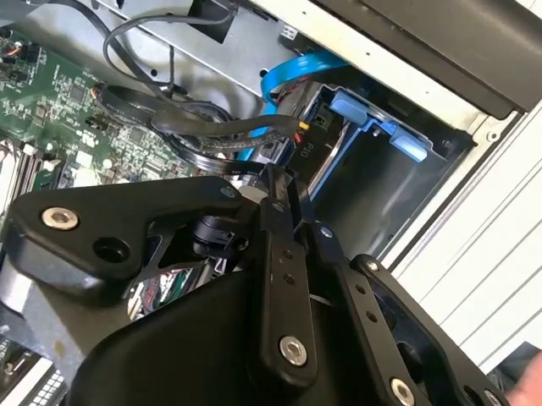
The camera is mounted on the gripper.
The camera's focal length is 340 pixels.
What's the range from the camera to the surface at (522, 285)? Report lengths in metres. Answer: ~0.344 metres
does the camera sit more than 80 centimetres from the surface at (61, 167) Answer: No
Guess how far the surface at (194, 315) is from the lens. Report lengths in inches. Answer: ~2.8 inches
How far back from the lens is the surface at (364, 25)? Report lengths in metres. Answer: ~0.125 metres
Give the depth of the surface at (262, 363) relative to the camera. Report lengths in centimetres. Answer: ~6.1 centimetres
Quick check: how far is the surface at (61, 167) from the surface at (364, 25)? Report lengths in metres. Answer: ~0.300 metres
